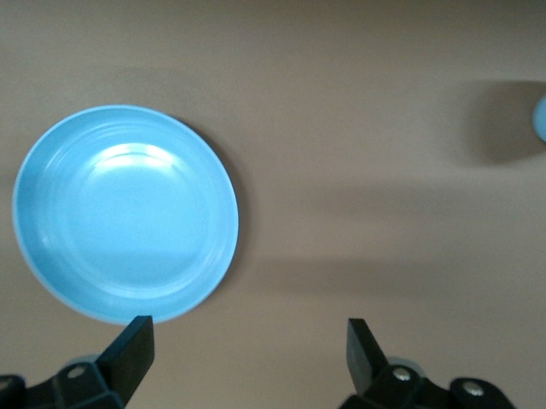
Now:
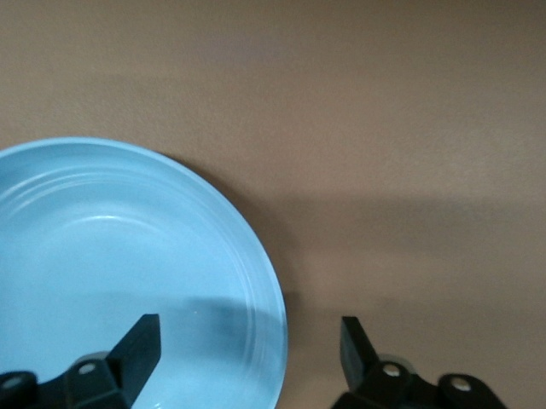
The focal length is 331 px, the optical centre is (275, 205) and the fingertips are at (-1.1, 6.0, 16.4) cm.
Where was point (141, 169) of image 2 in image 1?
[157, 125]
